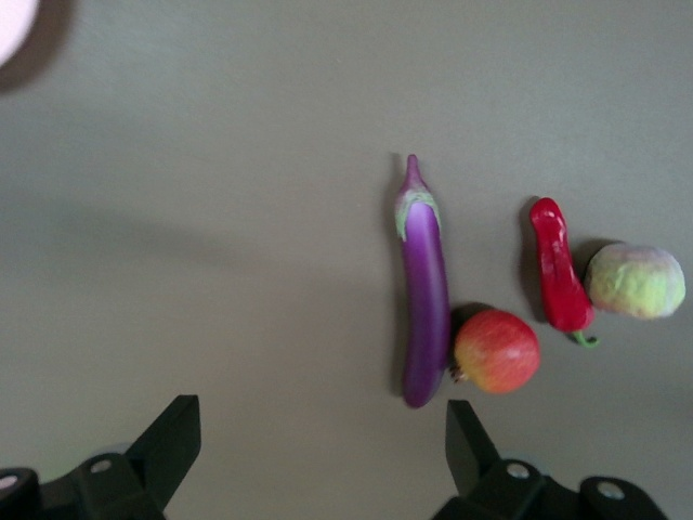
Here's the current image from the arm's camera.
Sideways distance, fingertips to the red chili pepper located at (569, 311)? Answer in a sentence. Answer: The left/right displacement of the red chili pepper located at (569, 311) relative to the tool tip is 21.9 centimetres right.
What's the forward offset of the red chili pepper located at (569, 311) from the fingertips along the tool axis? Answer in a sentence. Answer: The remaining forward travel before the fingers are even with the red chili pepper located at (569, 311) is 23.5 centimetres.
